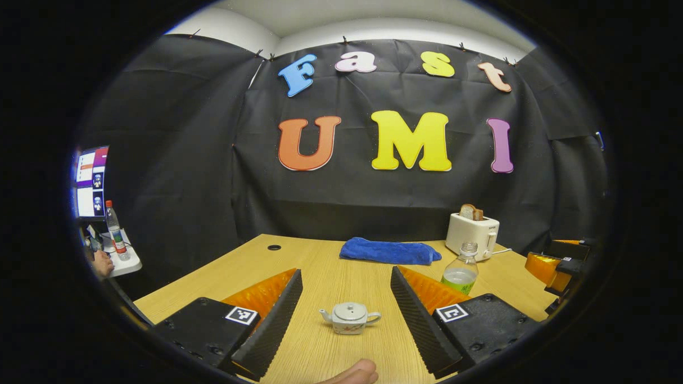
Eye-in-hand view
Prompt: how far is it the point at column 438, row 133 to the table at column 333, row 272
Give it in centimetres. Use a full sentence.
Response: In the real scene, the point at column 438, row 133 and the table at column 333, row 272 are separated by 71.9cm, point to point.

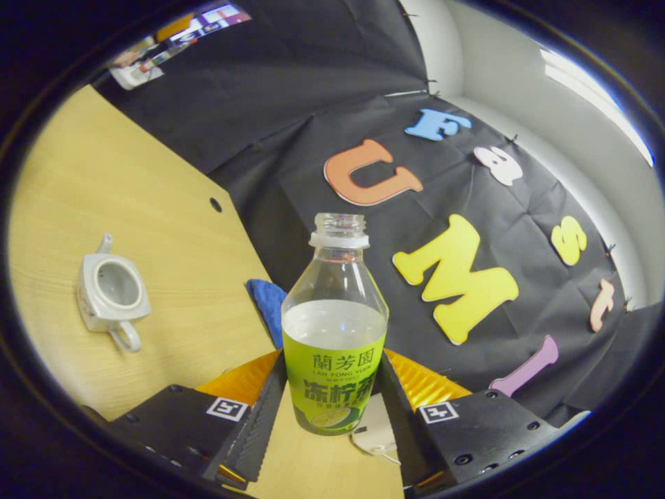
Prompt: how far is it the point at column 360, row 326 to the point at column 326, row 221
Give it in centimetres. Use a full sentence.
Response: In the real scene, the point at column 360, row 326 and the point at column 326, row 221 are separated by 6.3cm, point to point.

